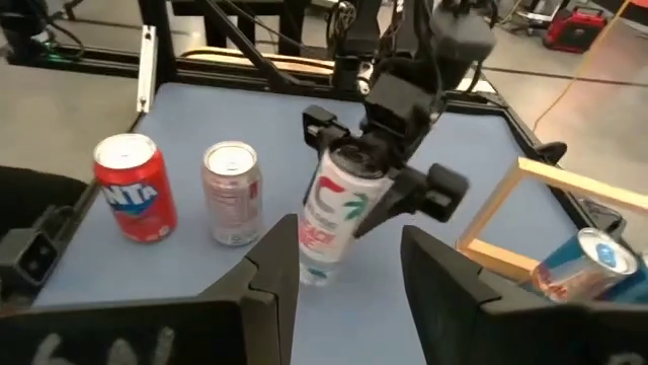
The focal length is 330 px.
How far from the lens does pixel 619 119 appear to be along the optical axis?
3.13 metres

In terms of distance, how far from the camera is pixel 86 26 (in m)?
2.91

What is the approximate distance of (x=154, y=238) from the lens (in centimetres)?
39.3

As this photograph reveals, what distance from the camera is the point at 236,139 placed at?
60.1 centimetres

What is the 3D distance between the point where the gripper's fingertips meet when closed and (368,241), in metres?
0.39

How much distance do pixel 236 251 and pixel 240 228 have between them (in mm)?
43

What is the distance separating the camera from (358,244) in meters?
0.48

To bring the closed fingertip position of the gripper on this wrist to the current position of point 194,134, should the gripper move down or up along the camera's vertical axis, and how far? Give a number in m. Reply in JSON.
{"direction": "up", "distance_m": 0.111}

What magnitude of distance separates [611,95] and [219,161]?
468.6 cm

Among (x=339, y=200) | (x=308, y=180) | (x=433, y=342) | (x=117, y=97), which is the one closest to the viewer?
(x=433, y=342)

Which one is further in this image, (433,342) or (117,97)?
(117,97)

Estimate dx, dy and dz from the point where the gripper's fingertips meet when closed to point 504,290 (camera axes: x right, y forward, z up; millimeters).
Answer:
(26, -42, -3)

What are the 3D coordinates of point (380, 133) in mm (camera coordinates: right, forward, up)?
(49, 316, 50)

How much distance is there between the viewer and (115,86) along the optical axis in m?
2.35

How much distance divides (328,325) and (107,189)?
279 mm

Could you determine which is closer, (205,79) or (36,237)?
(36,237)

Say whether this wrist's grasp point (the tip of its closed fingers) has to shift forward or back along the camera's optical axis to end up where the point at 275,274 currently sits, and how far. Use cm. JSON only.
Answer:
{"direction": "back", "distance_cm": 4.2}

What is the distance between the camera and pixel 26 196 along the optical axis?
592 millimetres

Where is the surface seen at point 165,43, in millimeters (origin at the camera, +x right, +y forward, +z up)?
(-343, 684, 298)

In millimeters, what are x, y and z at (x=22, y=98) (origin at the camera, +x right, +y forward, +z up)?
(-1948, 2069, 549)

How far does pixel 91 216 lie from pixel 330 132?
326mm

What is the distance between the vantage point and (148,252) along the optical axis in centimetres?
39.2

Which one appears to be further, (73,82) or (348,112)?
(73,82)

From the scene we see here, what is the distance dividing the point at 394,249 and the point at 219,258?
244 mm

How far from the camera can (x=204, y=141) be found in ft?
1.90

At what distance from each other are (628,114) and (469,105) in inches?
141.72

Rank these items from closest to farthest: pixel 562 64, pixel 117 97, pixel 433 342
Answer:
1. pixel 433 342
2. pixel 117 97
3. pixel 562 64
